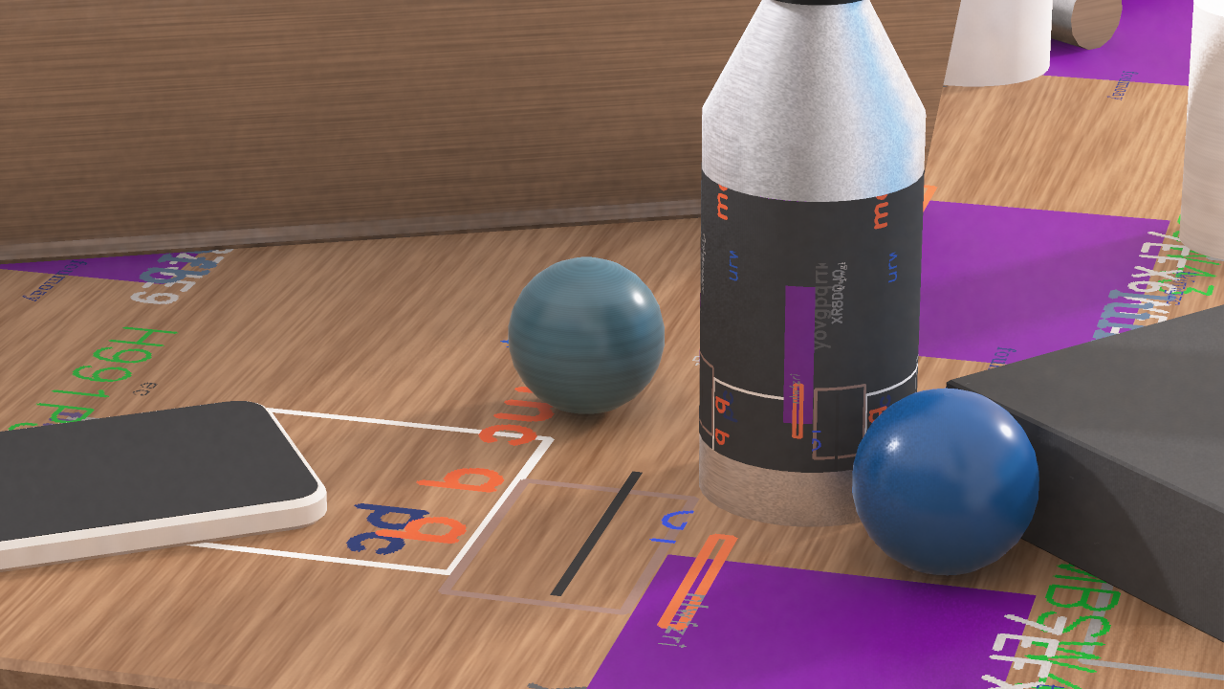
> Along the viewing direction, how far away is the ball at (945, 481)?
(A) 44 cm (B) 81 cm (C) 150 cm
B
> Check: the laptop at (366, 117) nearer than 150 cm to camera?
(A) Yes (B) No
A
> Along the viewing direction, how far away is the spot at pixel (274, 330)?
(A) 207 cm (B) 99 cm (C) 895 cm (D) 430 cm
B
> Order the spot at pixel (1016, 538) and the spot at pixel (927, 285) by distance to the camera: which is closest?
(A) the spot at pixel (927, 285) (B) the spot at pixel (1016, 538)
B
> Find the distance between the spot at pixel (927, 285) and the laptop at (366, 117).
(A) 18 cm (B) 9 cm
A
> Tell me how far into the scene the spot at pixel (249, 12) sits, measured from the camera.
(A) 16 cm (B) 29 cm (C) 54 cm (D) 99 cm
D
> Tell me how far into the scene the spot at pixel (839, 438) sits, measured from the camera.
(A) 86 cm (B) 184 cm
A
